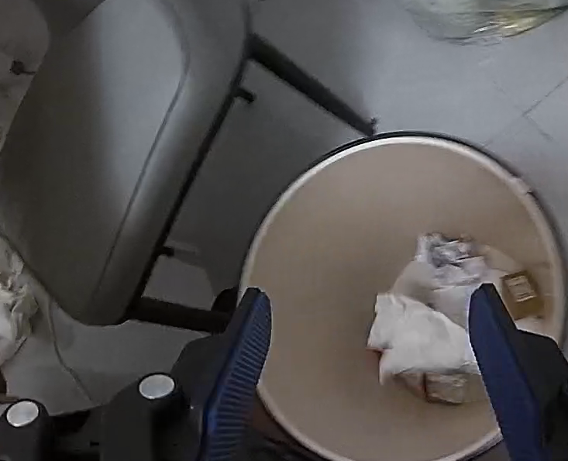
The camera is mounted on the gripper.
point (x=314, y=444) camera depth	0.311 metres.
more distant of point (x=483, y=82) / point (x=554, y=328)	Point (x=483, y=82).
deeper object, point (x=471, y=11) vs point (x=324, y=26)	Point (x=324, y=26).
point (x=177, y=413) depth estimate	0.080 metres.
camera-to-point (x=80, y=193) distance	0.504 metres.
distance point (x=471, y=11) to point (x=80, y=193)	0.654 metres.
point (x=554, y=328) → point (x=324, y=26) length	0.875 metres.
